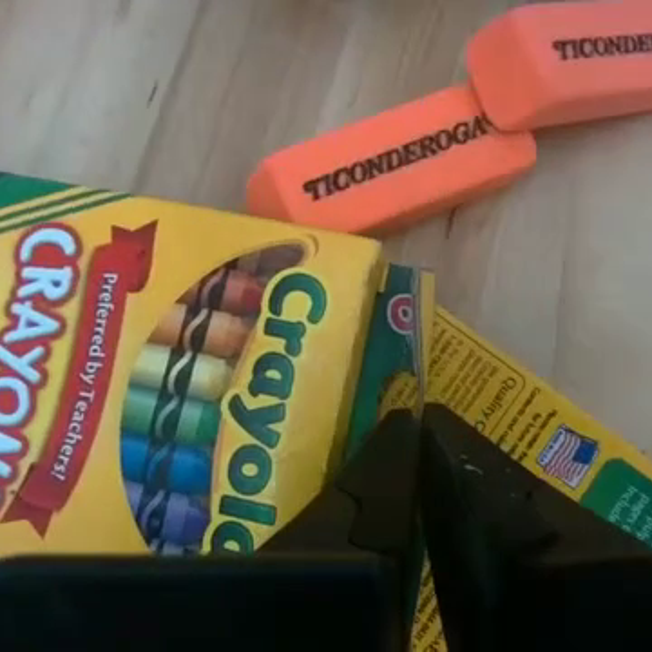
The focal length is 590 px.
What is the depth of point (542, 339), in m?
0.12
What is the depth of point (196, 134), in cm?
12.3
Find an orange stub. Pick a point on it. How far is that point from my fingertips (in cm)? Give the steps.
Where the fingertips would meet: pixel (420, 434), depth: about 11.0 cm
Orange stub: pixel (421, 156), depth: about 11.4 cm
Forward = object depth - fingertip depth = 11.4 - 11.0 = 0.4 cm
Right of the fingertips: about 0.1 cm
Down from the fingertips: about -5.3 cm
Distance = sqrt(forward^2 + right^2 + down^2) = sqrt(0.4^2 + 0.1^2 + (-5.3)^2) = 5.3 cm
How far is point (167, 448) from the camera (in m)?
0.10
